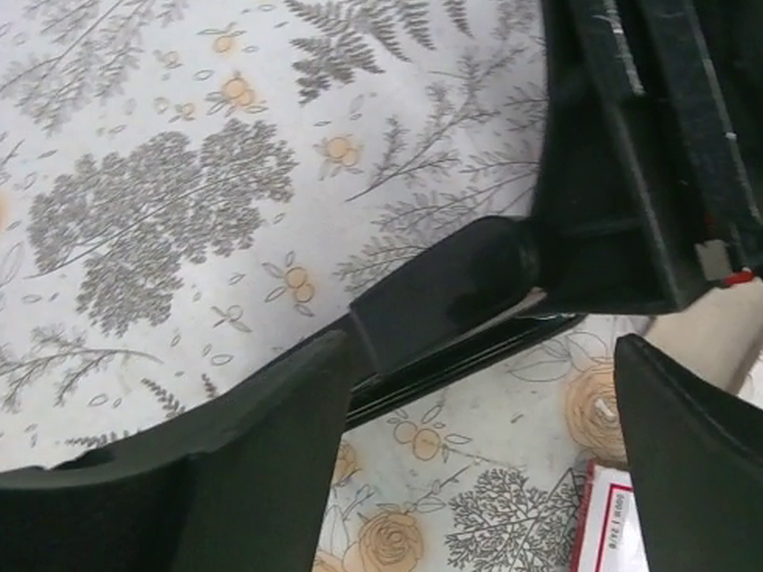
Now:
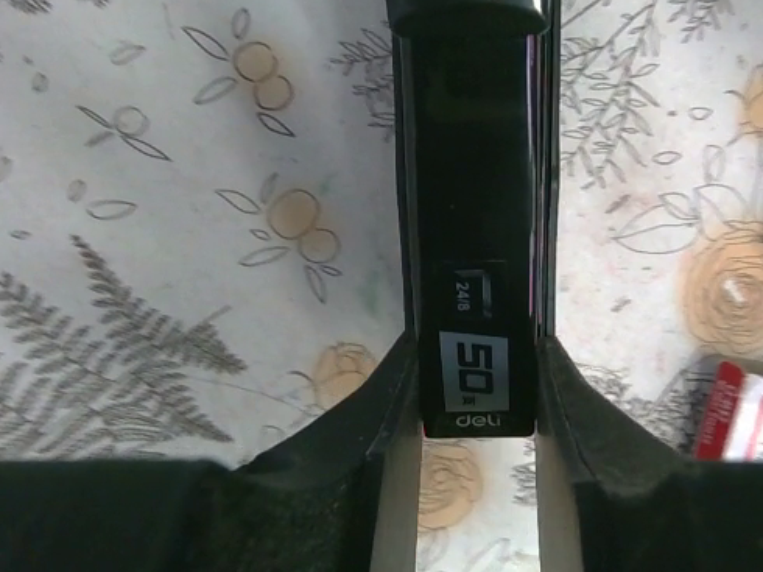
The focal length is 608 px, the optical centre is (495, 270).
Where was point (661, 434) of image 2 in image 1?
[556, 519]
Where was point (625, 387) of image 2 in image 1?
[524, 479]
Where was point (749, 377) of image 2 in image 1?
[597, 468]
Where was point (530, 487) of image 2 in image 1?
[459, 550]
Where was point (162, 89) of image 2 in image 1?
[251, 295]
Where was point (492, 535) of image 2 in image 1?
out of view
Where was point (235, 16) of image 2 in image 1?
[287, 255]
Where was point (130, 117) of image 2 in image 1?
[234, 310]
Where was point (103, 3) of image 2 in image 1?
[228, 255]
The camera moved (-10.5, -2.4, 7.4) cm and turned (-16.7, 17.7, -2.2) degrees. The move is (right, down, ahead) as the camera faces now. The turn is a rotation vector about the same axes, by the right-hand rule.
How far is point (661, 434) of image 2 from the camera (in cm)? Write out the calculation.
Match in image 1: (556, 519)
Lens distortion: small
Without the rotation = (556, 519) rotated by (16.7, -17.7, 2.2) degrees = (361, 329)
Parallax in x = 361 - 661 = -300 px
Pixels from centre = 361 - 495 = -134 px
Depth = (focal length * move right - pixels from centre * move ahead) / parallax = (608 * (-10.5) - (-134) * 7.4) / (-300) = (-6384 - (-991.6)) / (-300) = -5392.4 / (-300) = 18.0 cm
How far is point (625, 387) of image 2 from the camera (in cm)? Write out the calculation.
Match in image 1: (524, 479)
Lens distortion: small
Without the rotation = (524, 479) rotated by (16.7, -17.7, 2.2) degrees = (330, 294)
Parallax in x = 330 - 625 = -295 px
Pixels from centre = 330 - 495 = -165 px
Depth = (focal length * move right - pixels from centre * move ahead) / parallax = (608 * (-10.5) - (-165) * 7.4) / (-295) = (-6384 - (-1221)) / (-295) = -5163 / (-295) = 17.5 cm
